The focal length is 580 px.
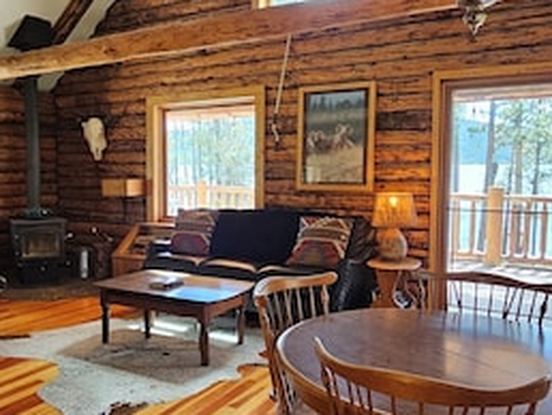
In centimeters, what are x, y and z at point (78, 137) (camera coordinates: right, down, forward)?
(-261, -91, 723)

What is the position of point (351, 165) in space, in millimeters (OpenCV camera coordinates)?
(662, -396, 5510)

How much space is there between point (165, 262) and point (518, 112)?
3.27 metres

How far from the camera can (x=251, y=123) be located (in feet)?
20.5

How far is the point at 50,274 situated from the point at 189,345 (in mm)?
2915

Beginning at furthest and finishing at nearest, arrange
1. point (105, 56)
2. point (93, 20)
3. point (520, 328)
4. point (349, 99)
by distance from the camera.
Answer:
point (93, 20) → point (349, 99) → point (105, 56) → point (520, 328)

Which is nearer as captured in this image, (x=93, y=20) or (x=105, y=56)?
(x=105, y=56)

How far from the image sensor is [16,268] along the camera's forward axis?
6159 millimetres

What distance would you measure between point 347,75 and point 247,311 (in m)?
2.36

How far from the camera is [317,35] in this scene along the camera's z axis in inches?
220

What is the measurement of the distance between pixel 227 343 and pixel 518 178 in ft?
8.90

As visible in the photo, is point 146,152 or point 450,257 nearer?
point 450,257

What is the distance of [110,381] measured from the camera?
348cm

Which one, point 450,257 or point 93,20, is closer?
point 450,257

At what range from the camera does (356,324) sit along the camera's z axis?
93.5 inches

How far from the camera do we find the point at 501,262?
17.1 ft

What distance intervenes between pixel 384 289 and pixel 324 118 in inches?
68.7

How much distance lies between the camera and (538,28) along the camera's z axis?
15.5 ft

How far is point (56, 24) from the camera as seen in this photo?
6.31 m

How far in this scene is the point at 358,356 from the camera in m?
1.99

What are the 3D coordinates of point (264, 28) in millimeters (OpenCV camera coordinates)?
(-109, -1262, 4069)

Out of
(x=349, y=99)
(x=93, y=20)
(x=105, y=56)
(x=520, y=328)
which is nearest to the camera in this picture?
(x=520, y=328)

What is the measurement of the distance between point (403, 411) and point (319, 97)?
4.31m
